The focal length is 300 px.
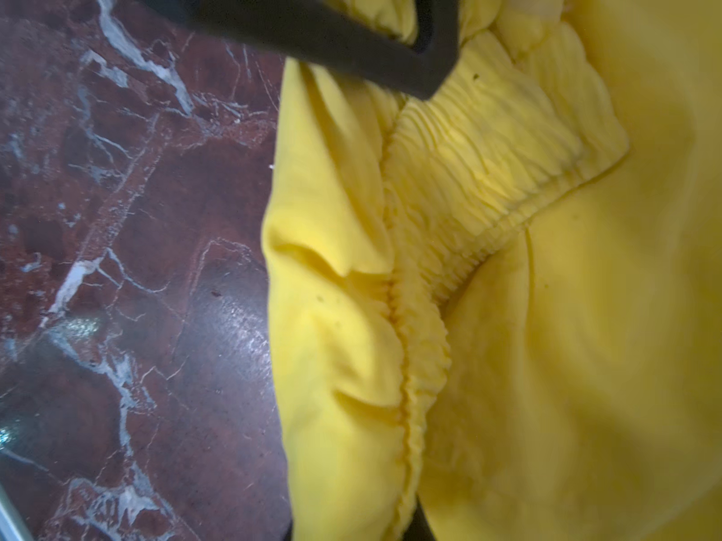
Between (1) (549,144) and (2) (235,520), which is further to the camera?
(2) (235,520)

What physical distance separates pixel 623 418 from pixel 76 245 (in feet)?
0.880

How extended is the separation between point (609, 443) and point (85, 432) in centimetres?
24.9

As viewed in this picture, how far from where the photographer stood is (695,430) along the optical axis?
0.100 meters

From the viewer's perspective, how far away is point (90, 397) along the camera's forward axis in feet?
0.550

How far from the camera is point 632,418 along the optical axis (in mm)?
103

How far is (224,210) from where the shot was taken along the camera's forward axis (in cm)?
15.6

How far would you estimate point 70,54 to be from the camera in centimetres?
17.7

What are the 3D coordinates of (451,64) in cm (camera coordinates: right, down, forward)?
(2.6, -5.5, 8.8)

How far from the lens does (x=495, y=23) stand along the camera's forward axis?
102 millimetres

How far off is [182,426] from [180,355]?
0.034m

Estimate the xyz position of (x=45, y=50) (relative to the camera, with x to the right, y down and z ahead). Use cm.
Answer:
(-18.9, -12.3, 18.0)

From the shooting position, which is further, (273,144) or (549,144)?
(273,144)

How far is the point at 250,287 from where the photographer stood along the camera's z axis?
0.501ft

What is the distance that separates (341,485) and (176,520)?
0.488ft

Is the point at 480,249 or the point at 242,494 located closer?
the point at 480,249

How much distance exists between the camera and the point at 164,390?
0.160 meters

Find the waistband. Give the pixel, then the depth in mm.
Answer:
(495, 154), 101 mm
